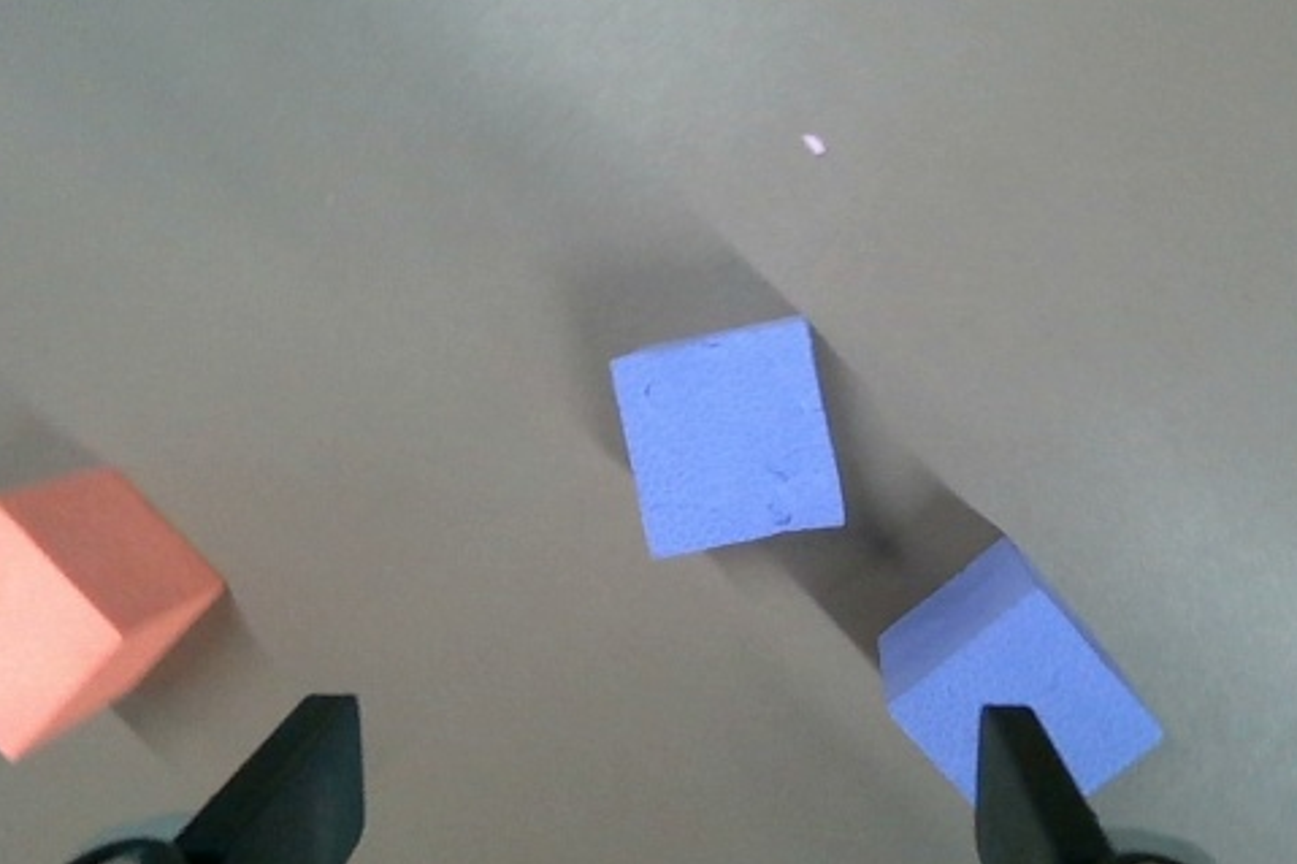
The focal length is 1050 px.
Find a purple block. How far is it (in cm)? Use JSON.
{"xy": [1019, 667], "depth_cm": 30.7}
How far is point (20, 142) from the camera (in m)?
0.378
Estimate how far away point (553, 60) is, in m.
0.362
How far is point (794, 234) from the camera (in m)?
0.361
